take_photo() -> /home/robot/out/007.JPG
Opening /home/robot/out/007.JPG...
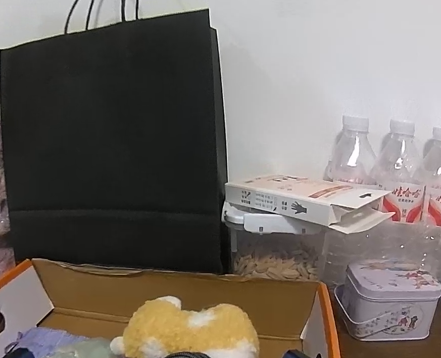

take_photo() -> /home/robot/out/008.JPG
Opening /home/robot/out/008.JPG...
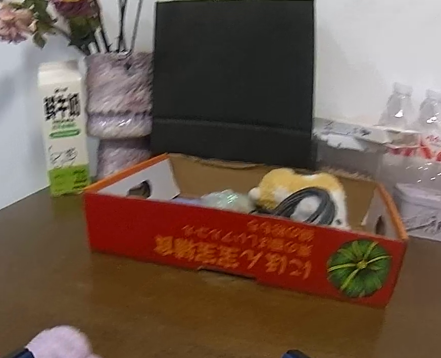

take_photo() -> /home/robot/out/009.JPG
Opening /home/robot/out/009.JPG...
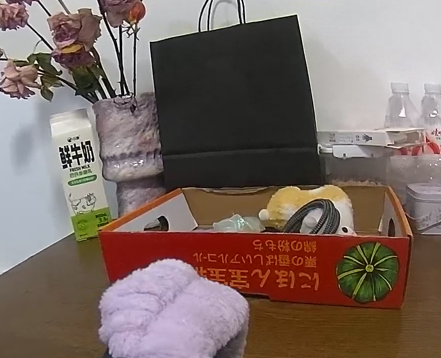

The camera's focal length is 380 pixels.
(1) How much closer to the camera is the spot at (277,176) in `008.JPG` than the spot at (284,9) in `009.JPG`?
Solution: 18.8 cm
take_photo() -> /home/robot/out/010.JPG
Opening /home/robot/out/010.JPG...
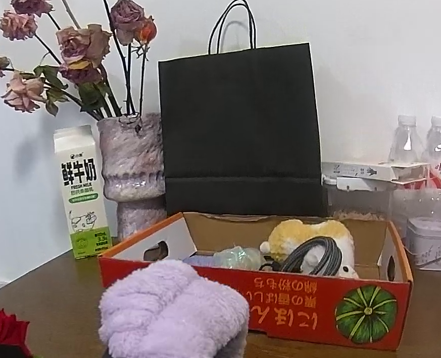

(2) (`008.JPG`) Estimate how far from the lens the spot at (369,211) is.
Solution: 50.9 cm
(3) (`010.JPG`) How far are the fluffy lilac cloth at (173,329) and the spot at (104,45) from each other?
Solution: 52.4 cm
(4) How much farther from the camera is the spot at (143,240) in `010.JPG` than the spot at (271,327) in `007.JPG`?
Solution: 12.1 cm
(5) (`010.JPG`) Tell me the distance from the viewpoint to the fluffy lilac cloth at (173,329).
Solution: 10.8 cm
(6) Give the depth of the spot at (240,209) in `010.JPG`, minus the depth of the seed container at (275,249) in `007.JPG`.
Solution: 19.1 cm
